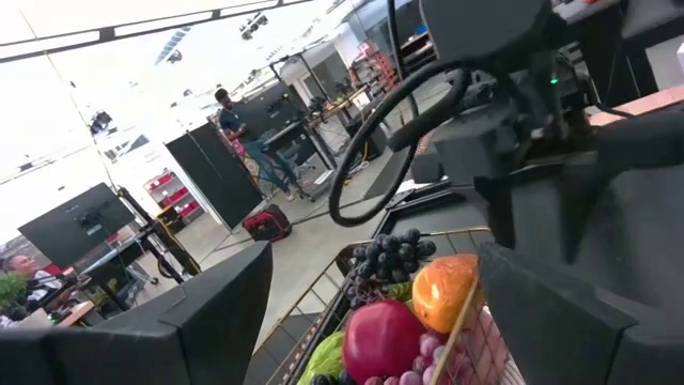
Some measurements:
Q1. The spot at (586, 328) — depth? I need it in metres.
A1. 0.065

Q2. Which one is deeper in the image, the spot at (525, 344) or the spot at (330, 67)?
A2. spot at (330, 67)

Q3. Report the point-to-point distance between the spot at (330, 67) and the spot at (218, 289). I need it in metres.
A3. 5.254

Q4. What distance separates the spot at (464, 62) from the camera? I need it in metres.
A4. 0.203

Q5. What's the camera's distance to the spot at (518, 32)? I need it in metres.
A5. 0.183

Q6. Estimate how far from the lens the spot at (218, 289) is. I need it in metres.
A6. 0.073

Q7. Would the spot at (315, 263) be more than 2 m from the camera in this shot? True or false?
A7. true

